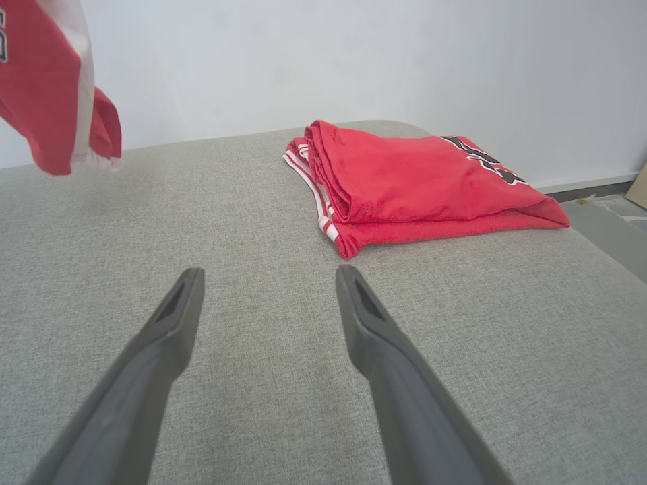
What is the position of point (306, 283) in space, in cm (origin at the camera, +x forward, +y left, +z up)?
(22.5, 1.2, -2.8)

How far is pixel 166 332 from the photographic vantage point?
0.076m

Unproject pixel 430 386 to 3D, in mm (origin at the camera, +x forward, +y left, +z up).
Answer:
(71, -23, -31)

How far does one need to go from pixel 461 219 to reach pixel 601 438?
165 mm

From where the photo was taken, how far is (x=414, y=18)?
1.984 ft

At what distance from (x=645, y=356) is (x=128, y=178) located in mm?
436

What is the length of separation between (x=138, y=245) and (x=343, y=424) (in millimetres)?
194

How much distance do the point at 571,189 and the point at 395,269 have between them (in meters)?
0.935

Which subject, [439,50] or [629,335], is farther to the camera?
[439,50]

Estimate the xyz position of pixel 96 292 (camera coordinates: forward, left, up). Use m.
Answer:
(0.203, 0.154, -0.033)

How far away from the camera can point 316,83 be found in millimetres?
614

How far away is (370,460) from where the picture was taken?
153mm

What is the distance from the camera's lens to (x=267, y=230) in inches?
10.36

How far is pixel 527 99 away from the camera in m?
0.764

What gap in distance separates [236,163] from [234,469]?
29.7 centimetres

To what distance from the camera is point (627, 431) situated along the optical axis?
0.563 ft

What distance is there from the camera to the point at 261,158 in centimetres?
37.3

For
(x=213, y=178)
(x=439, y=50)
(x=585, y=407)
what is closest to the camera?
(x=585, y=407)

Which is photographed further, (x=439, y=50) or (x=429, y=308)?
(x=439, y=50)

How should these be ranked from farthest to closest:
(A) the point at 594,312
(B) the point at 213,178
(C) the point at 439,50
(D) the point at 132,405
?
(C) the point at 439,50 > (B) the point at 213,178 > (A) the point at 594,312 > (D) the point at 132,405

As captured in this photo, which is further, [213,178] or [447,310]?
[213,178]

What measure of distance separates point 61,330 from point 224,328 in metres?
0.102

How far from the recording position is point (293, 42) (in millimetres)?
566
